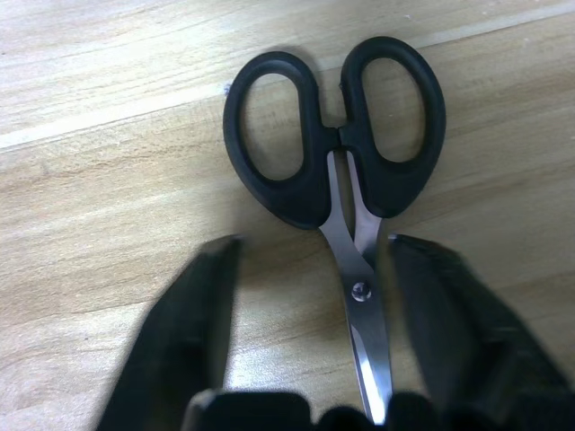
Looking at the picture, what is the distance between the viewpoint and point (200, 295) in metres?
0.075

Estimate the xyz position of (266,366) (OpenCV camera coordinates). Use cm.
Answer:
(-0.6, 4.8, 11.3)

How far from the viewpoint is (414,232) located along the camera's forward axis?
0.114 metres

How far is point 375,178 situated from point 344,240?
2.1 centimetres

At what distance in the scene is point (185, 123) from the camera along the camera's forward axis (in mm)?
118

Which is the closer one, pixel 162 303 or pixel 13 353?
pixel 162 303

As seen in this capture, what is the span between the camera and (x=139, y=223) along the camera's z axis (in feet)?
0.386

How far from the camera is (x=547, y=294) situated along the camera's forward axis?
0.113m

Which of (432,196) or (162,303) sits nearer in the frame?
(162,303)

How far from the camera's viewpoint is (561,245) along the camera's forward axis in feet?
0.376

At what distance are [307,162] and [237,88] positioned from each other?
0.032 m

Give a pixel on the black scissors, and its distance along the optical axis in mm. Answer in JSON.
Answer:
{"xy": [337, 171], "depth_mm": 112}

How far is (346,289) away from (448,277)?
0.114 feet

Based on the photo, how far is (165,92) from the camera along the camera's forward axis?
4.68 inches

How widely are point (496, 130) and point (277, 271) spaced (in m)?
0.086

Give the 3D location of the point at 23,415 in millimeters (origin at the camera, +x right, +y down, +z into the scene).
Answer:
(-84, 64, 114)

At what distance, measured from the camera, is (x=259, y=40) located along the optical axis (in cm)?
11.9
